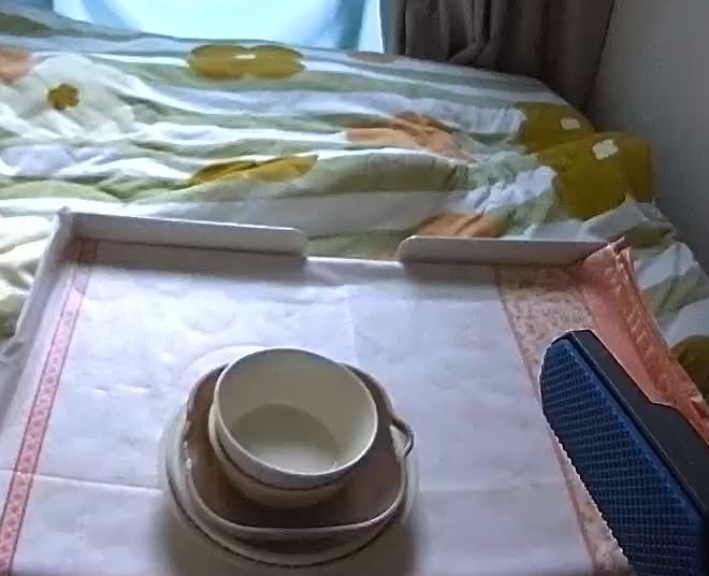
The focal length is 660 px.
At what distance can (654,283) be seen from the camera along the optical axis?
42.51 inches

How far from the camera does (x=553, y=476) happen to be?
571 mm

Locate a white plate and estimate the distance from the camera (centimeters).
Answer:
(198,516), 43.1 centimeters

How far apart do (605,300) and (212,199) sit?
0.59m

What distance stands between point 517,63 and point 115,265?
1.41 m

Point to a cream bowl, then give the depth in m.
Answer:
[294, 425], 0.500 m

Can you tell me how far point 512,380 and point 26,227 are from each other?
2.438ft

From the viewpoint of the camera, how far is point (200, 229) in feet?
2.29

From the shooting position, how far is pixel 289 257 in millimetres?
731

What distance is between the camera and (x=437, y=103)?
1.42m

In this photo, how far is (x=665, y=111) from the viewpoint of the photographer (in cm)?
142.0

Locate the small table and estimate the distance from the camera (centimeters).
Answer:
[106,422], 52.9 centimeters

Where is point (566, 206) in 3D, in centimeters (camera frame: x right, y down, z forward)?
(39.6, -13.7, 118.7)

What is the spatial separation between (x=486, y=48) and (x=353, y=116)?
56.9 cm

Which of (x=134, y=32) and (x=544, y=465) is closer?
(x=544, y=465)

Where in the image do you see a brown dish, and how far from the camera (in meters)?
(364, 505), 0.439 meters

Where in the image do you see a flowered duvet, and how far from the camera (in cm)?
(96, 132), 116.8 cm

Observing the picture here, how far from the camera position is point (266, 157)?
118.1 centimetres

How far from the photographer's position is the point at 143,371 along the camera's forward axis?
58.1 centimetres

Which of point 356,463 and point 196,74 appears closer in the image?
point 356,463

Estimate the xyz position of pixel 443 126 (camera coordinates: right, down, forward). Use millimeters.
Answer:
(195, -342, 1393)

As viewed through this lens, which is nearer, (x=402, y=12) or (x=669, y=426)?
(x=669, y=426)
